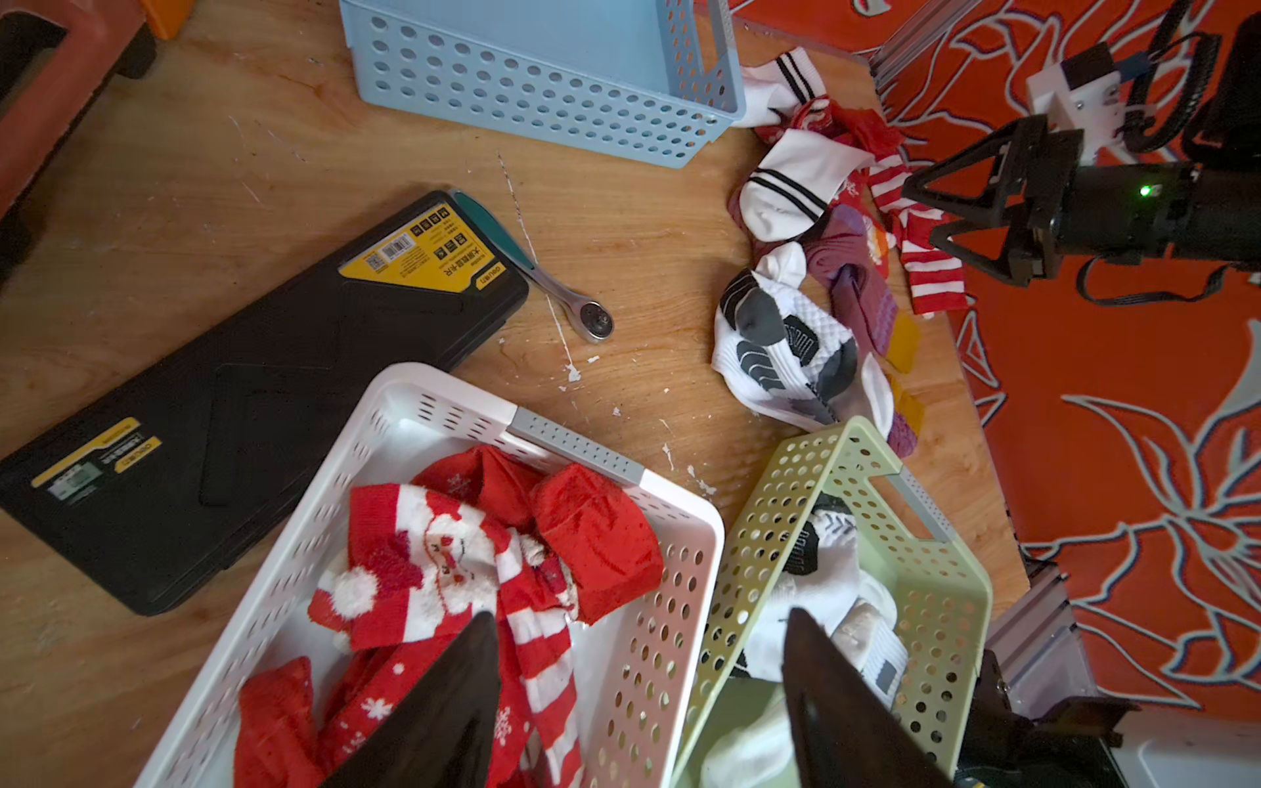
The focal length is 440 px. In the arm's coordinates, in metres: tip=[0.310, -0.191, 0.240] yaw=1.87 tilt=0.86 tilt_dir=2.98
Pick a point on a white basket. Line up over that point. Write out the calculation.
White basket: pixel (645, 644)
Where the gripper would land: (495, 564)
Offset right in the image ≈ 0.099 m
Offset up in the image ≈ -0.050 m
Image right, in the arm's axes = (cos(yaw), sin(yaw)) = (cos(1.87), sin(1.87)) = (-0.295, 0.956)
Image up, in the arm's axes = (-sin(yaw), cos(yaw)) = (-0.956, -0.295)
Move = offset right · image right + offset up · image up = 0.099 · (-0.295, 0.956) + (-0.050) · (-0.956, -0.295) = (0.019, 0.109) m
Goal = tip + move = (0.310, -0.191) + (0.019, 0.109) = (0.329, -0.082) m
Distance to move = √(0.019² + 0.109²) = 0.111 m
Lined up before the move (within 0.02 m)? 0.111 ≥ 0.02, so no
